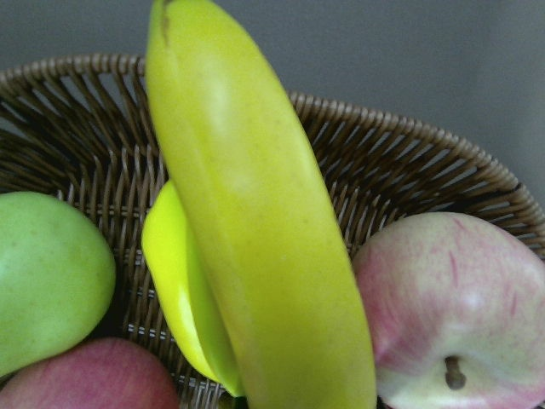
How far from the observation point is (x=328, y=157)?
177 millimetres

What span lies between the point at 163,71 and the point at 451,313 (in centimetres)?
11.8

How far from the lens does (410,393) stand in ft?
0.456

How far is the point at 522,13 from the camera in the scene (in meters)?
0.183

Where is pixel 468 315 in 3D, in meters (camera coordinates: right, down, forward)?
(0.066, 0.038, 0.133)

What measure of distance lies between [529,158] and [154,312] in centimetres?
20.9

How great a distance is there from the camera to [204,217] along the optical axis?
0.291 ft

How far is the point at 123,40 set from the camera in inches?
7.10

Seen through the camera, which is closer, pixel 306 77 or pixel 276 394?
pixel 276 394

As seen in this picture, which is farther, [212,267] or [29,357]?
[29,357]

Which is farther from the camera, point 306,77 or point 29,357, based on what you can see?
point 306,77

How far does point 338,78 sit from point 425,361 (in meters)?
0.127

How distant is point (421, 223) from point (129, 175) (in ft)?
0.438

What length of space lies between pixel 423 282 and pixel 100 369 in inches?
5.17

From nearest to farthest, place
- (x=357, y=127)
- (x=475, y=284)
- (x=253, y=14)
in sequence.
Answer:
(x=475, y=284) < (x=357, y=127) < (x=253, y=14)

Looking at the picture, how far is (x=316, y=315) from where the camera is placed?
88 millimetres

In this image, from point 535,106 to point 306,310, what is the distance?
179 mm

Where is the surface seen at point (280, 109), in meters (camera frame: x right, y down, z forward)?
(0.002, -0.022, 0.091)

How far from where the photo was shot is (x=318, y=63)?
0.609 ft

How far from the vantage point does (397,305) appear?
0.137 m

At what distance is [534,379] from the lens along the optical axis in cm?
13.7

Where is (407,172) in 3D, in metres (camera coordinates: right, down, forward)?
(0.060, -0.014, 0.176)

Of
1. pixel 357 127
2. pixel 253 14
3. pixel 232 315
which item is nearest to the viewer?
pixel 232 315
